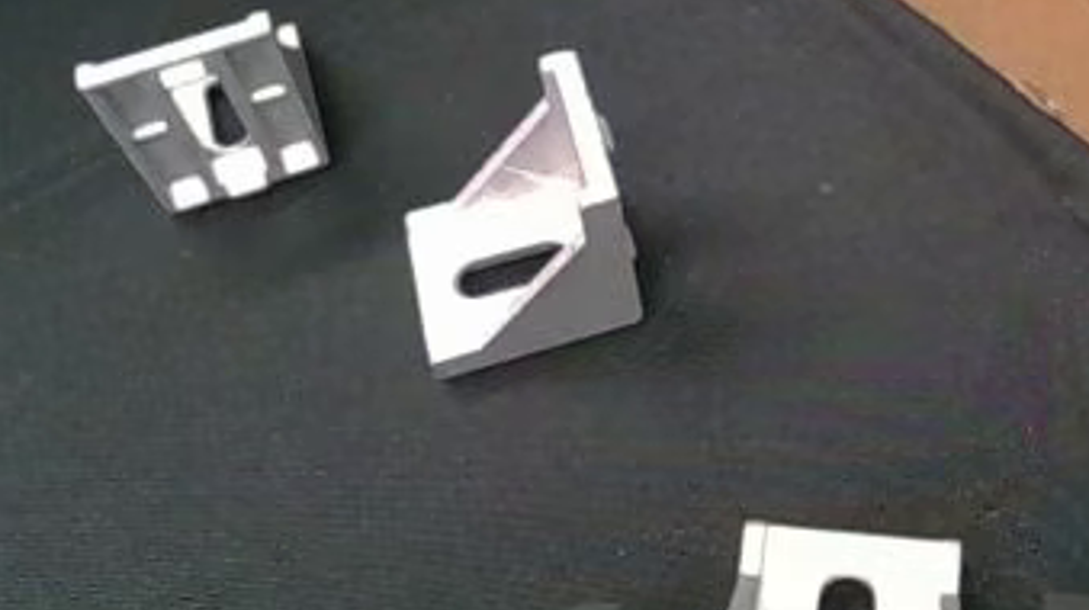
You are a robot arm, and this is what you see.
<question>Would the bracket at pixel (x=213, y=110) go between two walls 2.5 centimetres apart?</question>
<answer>No</answer>
